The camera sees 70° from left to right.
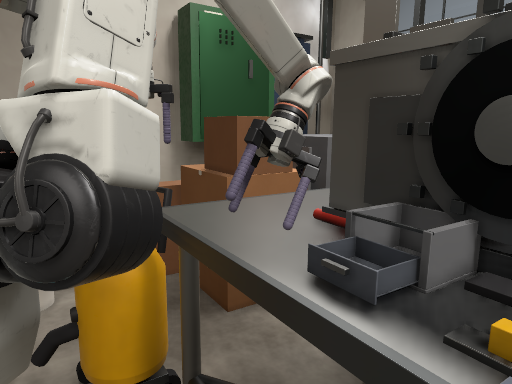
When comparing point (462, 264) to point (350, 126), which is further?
point (350, 126)

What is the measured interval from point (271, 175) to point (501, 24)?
5.537 feet

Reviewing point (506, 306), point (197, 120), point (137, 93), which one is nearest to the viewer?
point (137, 93)

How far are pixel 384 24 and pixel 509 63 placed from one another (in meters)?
2.453

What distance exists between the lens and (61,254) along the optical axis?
267 millimetres

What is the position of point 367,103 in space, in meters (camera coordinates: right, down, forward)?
(0.298, -0.236, 0.979)

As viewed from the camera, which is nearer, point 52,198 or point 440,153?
point 52,198

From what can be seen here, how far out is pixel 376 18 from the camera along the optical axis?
2.852 m

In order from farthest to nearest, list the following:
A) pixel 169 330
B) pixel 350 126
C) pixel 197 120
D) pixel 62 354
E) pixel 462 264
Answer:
pixel 197 120, pixel 169 330, pixel 62 354, pixel 350 126, pixel 462 264

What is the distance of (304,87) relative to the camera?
0.612m

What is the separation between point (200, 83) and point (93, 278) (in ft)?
13.740

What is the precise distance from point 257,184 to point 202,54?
100.13 inches

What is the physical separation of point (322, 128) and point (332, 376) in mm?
4700

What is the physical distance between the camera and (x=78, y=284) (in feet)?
0.915

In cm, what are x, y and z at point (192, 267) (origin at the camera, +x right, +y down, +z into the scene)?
(-21.8, 25.9, 125.6)

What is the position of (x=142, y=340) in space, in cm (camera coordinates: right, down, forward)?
(-44.6, 58.4, 144.0)

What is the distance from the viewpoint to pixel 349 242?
78.7 centimetres

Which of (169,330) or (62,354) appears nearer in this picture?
(62,354)

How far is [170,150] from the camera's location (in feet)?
15.135

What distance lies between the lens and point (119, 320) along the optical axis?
138.3 centimetres

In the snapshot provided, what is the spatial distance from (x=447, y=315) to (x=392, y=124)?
0.490 m

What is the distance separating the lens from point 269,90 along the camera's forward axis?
478.4cm

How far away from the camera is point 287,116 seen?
0.610 m
